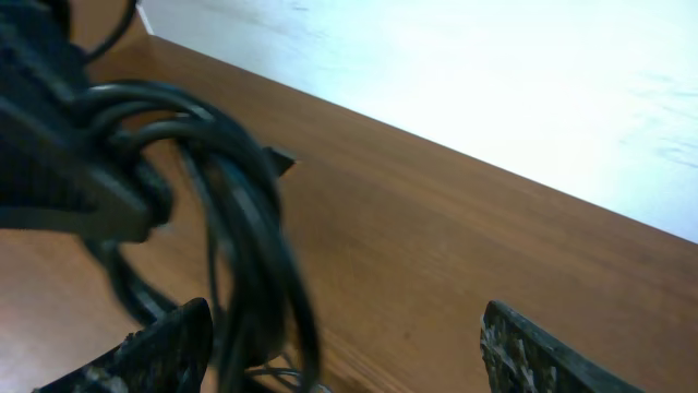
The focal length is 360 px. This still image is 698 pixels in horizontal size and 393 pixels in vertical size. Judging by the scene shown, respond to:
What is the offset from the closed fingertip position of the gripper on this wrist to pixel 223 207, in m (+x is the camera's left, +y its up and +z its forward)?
(0.036, 0.031, 0.009)

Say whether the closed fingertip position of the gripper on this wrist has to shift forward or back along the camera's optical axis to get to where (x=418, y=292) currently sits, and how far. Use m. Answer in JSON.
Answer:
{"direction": "forward", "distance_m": 0.354}

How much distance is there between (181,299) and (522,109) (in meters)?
0.54

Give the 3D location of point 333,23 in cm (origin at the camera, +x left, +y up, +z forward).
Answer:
(2.2, 29.4, 60.5)

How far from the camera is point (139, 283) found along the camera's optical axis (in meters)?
0.12

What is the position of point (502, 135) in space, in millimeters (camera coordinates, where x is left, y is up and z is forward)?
(-248, 94, 561)

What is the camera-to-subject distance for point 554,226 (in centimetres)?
51.6

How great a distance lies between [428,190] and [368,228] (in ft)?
0.41

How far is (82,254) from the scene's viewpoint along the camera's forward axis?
0.48 meters

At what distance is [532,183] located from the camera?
0.57 metres

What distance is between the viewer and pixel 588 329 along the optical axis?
0.42 m

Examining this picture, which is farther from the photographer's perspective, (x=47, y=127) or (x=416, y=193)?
(x=416, y=193)

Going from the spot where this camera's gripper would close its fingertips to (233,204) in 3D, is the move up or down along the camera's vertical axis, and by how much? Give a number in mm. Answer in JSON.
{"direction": "up", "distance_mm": 32}

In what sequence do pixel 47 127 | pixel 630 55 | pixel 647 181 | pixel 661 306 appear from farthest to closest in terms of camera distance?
pixel 647 181, pixel 661 306, pixel 630 55, pixel 47 127

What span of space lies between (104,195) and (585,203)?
628 millimetres

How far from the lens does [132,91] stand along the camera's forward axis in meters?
0.10

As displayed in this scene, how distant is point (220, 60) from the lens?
843mm

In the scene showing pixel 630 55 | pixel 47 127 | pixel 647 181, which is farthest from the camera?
pixel 647 181

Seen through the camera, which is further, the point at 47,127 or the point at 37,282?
the point at 37,282

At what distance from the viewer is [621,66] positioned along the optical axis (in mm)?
417

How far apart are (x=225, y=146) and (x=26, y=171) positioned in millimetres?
54

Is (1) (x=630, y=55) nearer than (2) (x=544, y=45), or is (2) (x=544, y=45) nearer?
(1) (x=630, y=55)

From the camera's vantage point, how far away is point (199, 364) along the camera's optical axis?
0.283 ft

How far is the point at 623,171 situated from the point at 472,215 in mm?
212

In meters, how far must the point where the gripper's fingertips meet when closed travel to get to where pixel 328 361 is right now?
0.33

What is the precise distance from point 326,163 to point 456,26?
284 millimetres

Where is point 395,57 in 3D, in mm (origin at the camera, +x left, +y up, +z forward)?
(-81, 225, 580)
